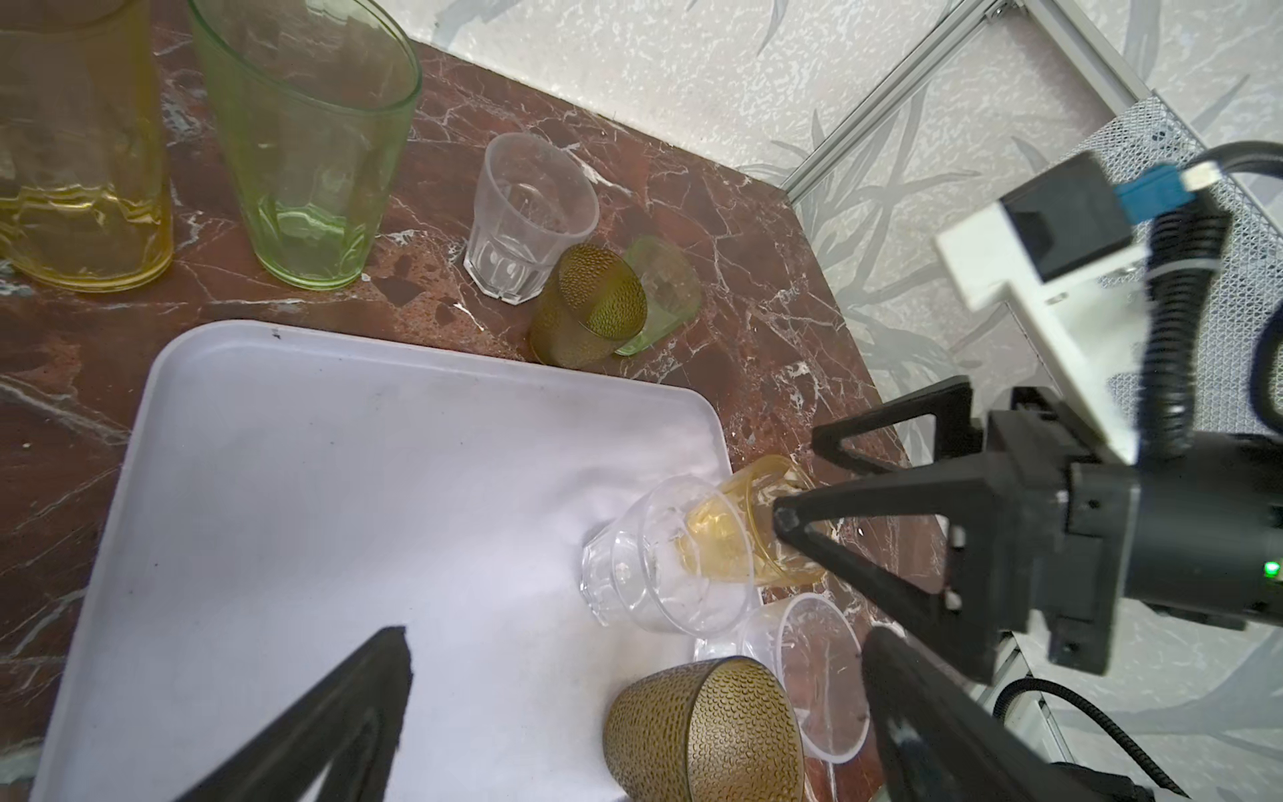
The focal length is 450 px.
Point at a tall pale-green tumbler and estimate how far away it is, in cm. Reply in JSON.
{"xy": [314, 76], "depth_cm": 22.9}
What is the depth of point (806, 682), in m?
0.32
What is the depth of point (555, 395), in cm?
35.2
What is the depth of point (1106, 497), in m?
0.13
